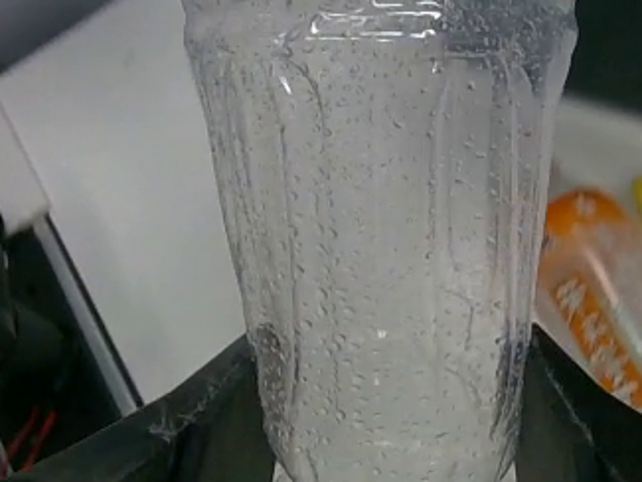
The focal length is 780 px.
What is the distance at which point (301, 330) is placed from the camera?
12.3 centimetres

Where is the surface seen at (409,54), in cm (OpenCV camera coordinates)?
(1.2, -2.5, 10.6)

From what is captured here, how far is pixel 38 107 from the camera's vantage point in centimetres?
61.9

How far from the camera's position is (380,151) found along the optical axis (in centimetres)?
11.1

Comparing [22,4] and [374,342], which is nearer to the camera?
[374,342]

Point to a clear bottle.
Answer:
(384, 157)

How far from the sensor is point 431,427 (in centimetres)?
12.6

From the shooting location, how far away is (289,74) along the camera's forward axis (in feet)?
0.35

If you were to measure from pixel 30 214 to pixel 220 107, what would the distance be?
49.4 centimetres

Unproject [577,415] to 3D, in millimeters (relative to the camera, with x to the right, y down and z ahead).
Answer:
(31, 21, 93)

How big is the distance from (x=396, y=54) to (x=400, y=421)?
5.8 cm

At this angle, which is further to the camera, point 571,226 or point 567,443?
point 571,226

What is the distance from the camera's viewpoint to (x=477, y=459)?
13.0 centimetres

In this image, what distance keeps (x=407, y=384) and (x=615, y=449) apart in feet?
0.15

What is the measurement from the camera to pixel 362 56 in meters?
0.11

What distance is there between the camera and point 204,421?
0.328ft

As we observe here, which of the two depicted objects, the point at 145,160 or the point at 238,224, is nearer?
the point at 238,224

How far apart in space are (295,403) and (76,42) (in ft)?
1.87
